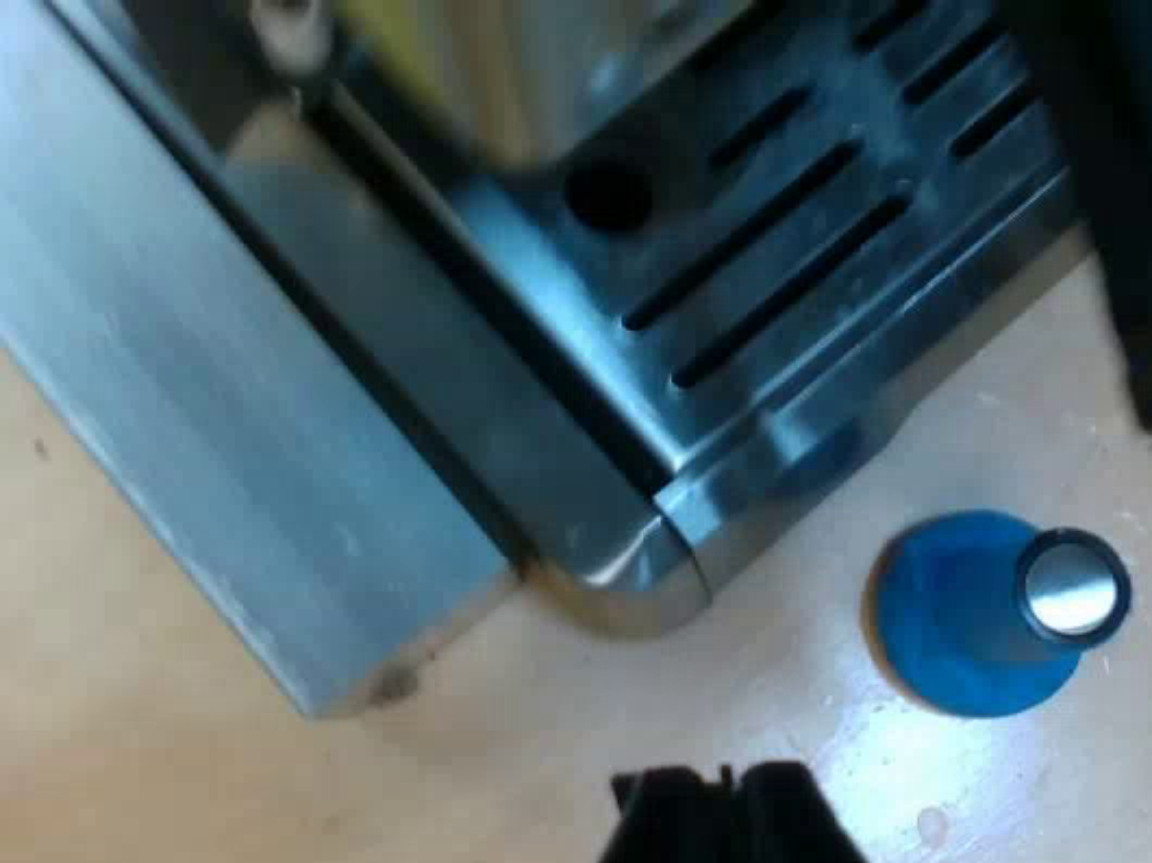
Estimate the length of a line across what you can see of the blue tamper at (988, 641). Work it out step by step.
True size ≈ 4.9 cm
Edge pixels: (971, 717), (1016, 518)
Apparent size = √((1016 - 971)² + (717 - 518)²) = 204 px
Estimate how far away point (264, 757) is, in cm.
31.3
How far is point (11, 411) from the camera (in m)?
0.320
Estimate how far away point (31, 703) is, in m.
0.312
